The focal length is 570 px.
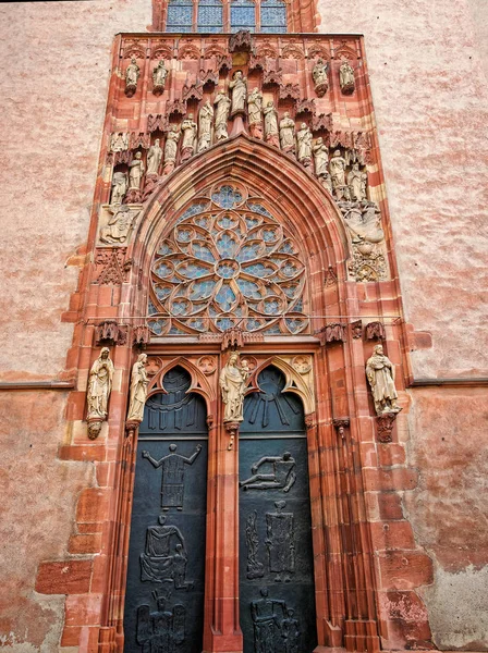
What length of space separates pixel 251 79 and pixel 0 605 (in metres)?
10.2

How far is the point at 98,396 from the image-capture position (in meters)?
8.16

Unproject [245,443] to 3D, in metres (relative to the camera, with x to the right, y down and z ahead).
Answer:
(0.03, 1.84, 8.89)

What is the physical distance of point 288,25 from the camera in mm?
13461

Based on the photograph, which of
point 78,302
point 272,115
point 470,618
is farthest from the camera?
point 272,115

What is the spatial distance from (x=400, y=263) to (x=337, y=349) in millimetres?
1821

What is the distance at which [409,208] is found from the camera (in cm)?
991

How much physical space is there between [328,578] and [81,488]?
3665 mm

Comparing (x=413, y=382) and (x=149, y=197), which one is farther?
(x=149, y=197)

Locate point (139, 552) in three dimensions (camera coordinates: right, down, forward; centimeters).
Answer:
(-149, 324, 811)

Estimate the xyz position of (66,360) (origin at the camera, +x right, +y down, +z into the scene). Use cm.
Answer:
(-269, 52, 861)

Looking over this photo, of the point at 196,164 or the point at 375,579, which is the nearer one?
the point at 375,579

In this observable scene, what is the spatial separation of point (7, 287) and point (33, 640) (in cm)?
512

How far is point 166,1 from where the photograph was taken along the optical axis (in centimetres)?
1366

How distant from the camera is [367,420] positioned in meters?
8.30

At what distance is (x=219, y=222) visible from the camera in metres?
10.6

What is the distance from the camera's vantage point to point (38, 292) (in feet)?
29.9

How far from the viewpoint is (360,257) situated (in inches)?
377

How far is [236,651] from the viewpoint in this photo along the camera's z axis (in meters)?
7.51

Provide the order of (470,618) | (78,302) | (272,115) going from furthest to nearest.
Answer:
1. (272,115)
2. (78,302)
3. (470,618)

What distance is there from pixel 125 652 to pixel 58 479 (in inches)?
97.2

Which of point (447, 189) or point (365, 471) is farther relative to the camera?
point (447, 189)

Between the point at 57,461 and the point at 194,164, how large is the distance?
5780 millimetres
